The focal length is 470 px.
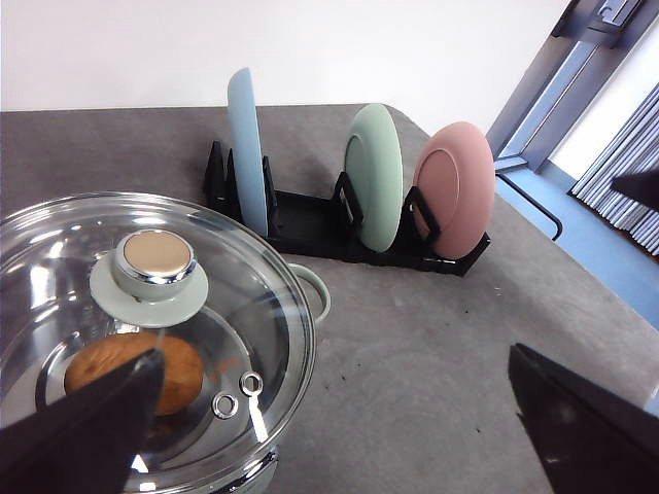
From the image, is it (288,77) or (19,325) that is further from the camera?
(288,77)

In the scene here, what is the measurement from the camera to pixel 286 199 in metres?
0.693

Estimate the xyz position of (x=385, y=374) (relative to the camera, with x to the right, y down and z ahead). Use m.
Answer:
(0.050, 0.148, 0.542)

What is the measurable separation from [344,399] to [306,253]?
0.216 m

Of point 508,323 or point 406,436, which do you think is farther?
point 508,323

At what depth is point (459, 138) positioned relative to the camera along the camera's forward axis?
2.083 feet

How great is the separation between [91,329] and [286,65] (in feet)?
2.118

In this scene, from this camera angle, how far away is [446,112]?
137.4 cm

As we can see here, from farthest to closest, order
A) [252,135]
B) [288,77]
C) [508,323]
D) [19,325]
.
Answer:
[288,77] → [508,323] → [252,135] → [19,325]

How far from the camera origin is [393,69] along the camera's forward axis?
3.564 ft

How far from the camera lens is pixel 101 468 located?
0.292 ft

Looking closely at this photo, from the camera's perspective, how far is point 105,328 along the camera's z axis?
408 mm

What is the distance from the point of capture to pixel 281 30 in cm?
81.8

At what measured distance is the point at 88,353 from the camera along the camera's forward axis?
1.096 feet

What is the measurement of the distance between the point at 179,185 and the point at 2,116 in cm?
24.0

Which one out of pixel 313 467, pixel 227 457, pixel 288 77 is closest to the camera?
pixel 227 457

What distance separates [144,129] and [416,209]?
0.433 metres

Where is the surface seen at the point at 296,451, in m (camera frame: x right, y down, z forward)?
(-0.043, 0.191, 0.436)

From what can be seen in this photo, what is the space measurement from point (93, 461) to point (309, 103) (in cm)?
97.3

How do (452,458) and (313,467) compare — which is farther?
(452,458)

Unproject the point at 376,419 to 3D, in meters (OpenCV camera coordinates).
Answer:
(0.035, 0.182, 0.492)

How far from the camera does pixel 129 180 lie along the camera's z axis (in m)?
0.615

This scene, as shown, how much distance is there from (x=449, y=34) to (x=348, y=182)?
64.4cm
